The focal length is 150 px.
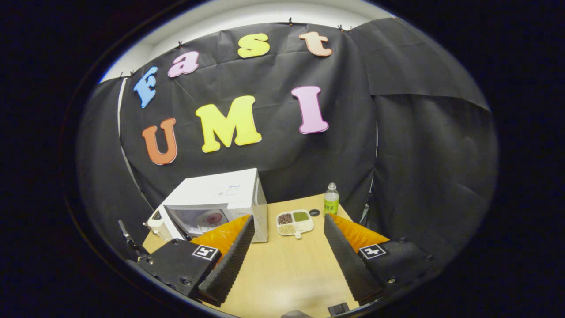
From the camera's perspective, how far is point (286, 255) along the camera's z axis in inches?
16.54

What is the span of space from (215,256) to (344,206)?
42.79 inches

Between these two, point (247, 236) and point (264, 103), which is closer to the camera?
point (247, 236)

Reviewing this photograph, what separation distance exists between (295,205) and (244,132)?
0.529 meters

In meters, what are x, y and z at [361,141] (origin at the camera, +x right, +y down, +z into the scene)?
(0.488, -0.155, 0.791)

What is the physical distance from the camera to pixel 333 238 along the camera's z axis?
0.351ft

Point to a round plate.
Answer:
(213, 218)

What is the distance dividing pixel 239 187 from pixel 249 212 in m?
0.138

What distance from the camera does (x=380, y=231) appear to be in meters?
0.829

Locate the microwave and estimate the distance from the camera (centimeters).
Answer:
(220,194), 46.9 centimeters

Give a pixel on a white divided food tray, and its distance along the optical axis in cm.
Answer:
(295, 222), 57.8 cm

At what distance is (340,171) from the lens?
86.1 cm

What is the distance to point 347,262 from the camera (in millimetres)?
68

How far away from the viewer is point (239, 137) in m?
0.753

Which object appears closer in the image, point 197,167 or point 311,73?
point 311,73

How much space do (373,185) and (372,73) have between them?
0.913 m

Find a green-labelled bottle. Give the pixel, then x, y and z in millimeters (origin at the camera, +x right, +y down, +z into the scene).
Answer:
(331, 199), at (182, 163, 508)

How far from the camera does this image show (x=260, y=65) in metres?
0.614

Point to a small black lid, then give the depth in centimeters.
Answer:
(314,212), 63.3 centimeters

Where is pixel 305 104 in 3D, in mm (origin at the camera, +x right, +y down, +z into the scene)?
(117, -359, 709)

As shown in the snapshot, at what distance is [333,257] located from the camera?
1.210ft
